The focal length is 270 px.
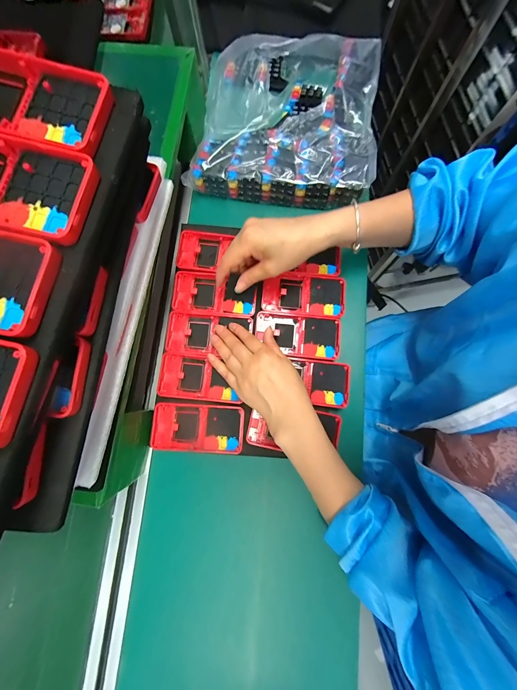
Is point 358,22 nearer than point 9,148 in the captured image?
No

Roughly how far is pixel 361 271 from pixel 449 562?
36.1 cm

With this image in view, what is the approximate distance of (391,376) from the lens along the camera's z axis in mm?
415

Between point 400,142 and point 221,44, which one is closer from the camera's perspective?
point 221,44

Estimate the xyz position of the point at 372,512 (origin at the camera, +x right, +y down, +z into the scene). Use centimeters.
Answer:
(12.1, 17.8, 28.5)

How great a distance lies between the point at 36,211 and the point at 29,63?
0.11 metres

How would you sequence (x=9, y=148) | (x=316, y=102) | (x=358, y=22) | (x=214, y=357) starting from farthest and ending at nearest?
(x=358, y=22)
(x=316, y=102)
(x=214, y=357)
(x=9, y=148)

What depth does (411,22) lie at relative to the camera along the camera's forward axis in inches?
23.60

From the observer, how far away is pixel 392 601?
253mm

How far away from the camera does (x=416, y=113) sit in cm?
63.3

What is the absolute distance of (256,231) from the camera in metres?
0.31

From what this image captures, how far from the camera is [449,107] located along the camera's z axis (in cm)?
54.0

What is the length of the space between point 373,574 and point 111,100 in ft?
1.54

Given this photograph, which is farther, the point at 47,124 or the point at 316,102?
the point at 316,102

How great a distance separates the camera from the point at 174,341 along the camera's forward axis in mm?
394

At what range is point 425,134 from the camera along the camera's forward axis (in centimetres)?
61.2

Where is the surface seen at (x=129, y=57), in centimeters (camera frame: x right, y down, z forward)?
(-18.9, -42.1, 39.3)

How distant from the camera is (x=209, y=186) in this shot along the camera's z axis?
43.2cm

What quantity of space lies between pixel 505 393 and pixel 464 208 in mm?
240

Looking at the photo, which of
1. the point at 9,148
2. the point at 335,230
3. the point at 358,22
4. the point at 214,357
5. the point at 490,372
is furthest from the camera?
the point at 358,22

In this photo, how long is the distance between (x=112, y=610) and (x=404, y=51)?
1.21 metres

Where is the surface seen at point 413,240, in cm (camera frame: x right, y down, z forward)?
(20.8, -14.0, 36.0)

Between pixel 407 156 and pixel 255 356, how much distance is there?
733mm
